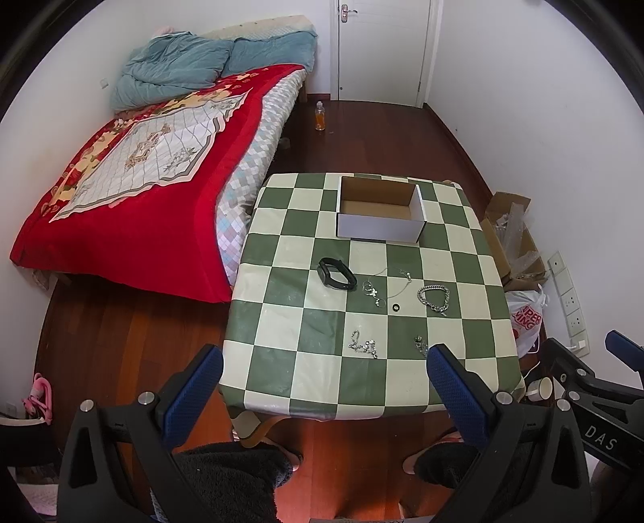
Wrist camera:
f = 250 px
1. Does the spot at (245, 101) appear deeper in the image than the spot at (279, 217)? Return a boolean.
true
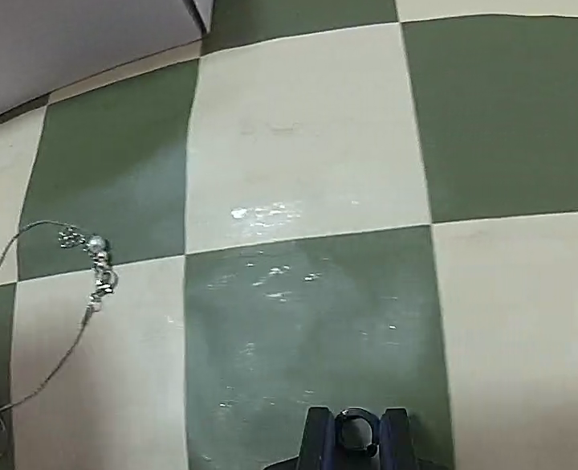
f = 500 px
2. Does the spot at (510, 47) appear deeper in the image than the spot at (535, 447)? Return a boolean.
true
